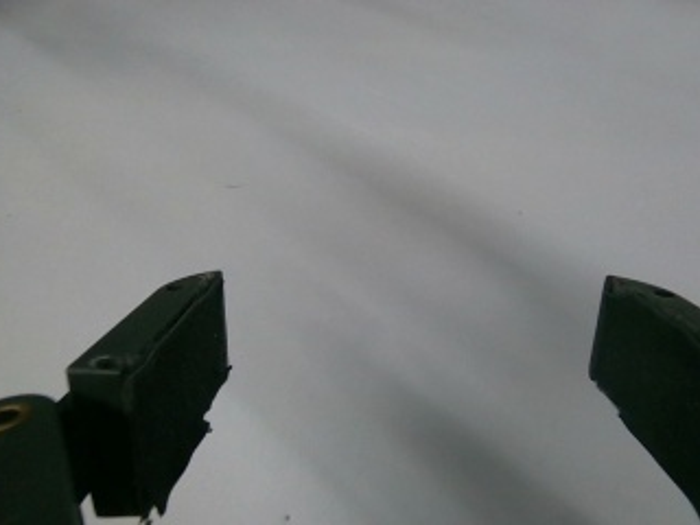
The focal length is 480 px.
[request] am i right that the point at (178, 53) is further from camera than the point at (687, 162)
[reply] Yes.
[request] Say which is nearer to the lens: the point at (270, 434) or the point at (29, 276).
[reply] The point at (270, 434), I think.
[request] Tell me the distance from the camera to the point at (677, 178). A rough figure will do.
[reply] About 18 centimeters from the camera.
